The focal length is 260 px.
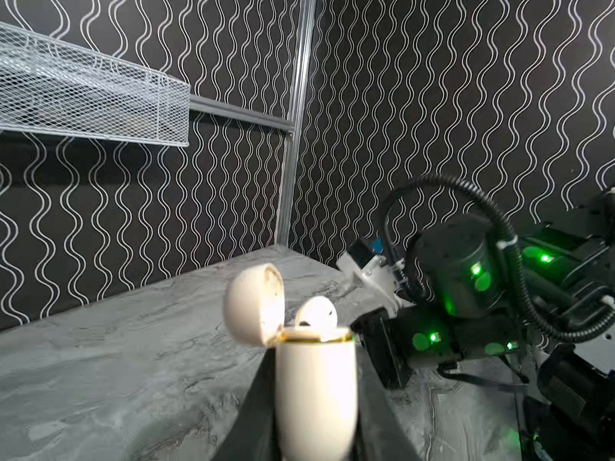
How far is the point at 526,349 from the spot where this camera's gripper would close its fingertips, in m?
0.224

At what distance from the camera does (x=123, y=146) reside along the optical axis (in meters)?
0.539

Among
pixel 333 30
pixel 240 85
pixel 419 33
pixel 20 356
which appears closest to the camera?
pixel 20 356

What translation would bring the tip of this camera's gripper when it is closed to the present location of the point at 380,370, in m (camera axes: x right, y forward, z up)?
(0.067, 0.156, -0.080)

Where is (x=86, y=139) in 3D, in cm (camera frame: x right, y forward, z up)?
(-40.9, 49.1, 16.0)

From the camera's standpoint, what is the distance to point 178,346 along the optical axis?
0.460 metres

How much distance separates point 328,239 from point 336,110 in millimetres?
398

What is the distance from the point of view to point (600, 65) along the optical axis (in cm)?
44.1

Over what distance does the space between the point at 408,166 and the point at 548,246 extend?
0.482 m

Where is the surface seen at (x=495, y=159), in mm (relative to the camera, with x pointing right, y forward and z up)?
(434, 565, 154)

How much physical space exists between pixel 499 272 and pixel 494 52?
57.5cm

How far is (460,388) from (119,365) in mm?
555

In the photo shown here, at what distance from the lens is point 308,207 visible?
93.1 cm

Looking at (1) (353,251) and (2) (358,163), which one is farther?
(2) (358,163)

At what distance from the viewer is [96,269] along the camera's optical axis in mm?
558

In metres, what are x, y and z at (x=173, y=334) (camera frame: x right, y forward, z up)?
(-0.238, 0.486, -0.172)

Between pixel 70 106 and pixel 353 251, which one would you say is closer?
pixel 353 251

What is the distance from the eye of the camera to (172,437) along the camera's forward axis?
332mm

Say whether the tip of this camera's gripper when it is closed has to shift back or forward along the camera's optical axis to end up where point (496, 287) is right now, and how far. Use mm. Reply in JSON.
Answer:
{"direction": "forward", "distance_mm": 108}

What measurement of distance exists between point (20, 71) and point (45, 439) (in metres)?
0.435

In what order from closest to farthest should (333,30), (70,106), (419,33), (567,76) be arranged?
(70,106)
(567,76)
(419,33)
(333,30)

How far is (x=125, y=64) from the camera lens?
0.472 meters

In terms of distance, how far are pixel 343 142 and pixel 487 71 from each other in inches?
15.53

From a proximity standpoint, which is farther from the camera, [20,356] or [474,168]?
[474,168]

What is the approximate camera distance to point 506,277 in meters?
0.205

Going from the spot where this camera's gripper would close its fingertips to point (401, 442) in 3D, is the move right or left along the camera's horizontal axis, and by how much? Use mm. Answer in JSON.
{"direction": "right", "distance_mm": 17}

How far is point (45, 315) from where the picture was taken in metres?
0.498
